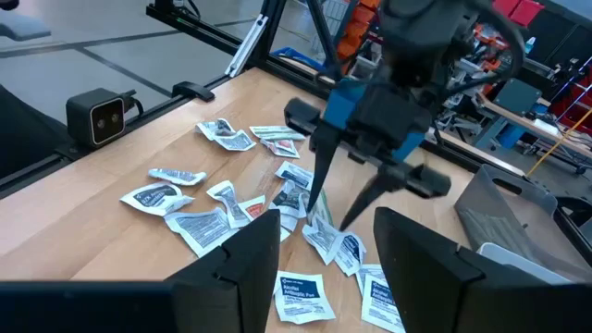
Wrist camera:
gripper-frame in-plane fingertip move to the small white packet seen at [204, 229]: 3.8 inches left, then 3.8 inches down
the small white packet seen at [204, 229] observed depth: 11.0 inches
